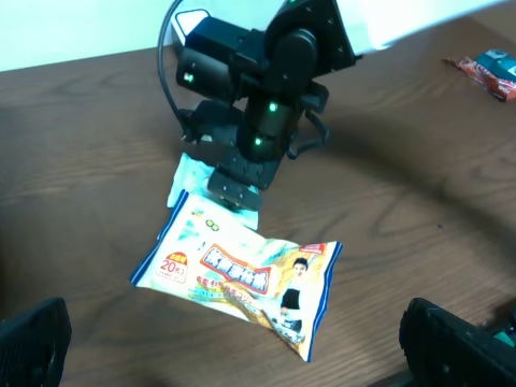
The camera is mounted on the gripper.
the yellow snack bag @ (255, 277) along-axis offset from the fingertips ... 10.0 inches
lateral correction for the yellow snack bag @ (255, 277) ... 1.0 inches to the right
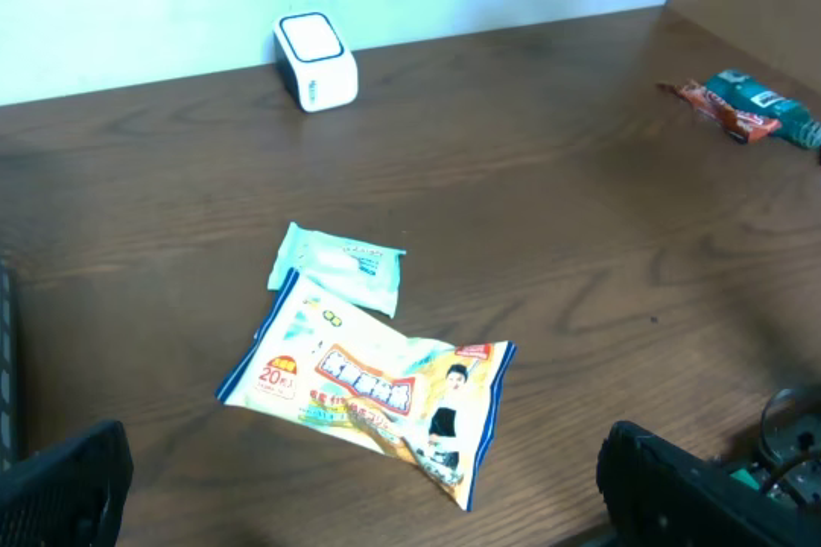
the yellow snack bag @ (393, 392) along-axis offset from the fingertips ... 10.1 inches
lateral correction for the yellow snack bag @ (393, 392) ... 1.0 inches to the right
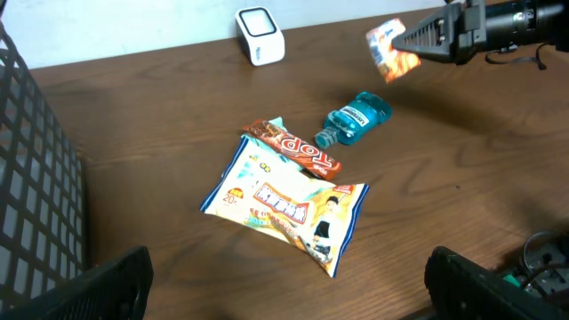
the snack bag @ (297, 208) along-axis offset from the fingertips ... 10.9 inches
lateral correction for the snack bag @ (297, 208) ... 0.6 inches to the right
